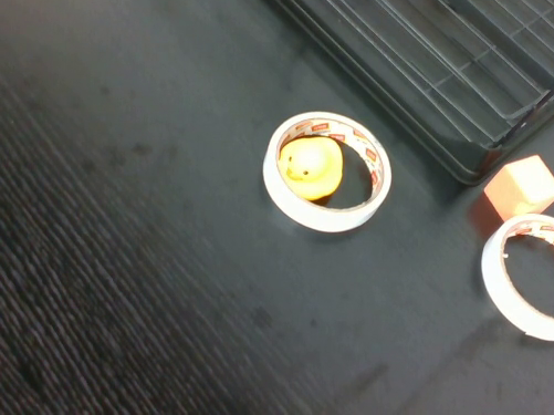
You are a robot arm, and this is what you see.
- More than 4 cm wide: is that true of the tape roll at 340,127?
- yes
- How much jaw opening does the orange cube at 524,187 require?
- 5.0 cm
